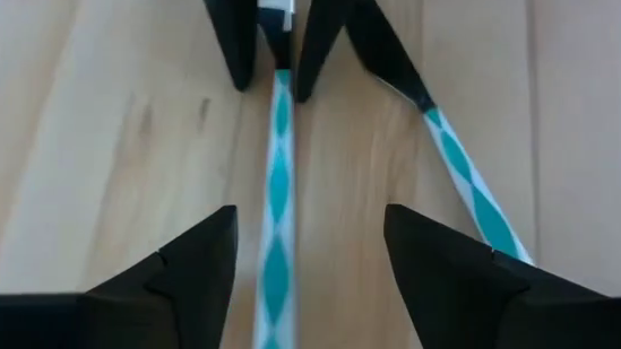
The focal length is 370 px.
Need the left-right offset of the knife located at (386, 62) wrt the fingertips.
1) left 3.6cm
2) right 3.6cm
2
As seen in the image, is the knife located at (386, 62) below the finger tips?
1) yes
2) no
2
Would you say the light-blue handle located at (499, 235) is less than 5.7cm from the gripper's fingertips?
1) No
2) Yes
1
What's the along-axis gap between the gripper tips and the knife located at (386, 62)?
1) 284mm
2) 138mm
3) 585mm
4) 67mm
4
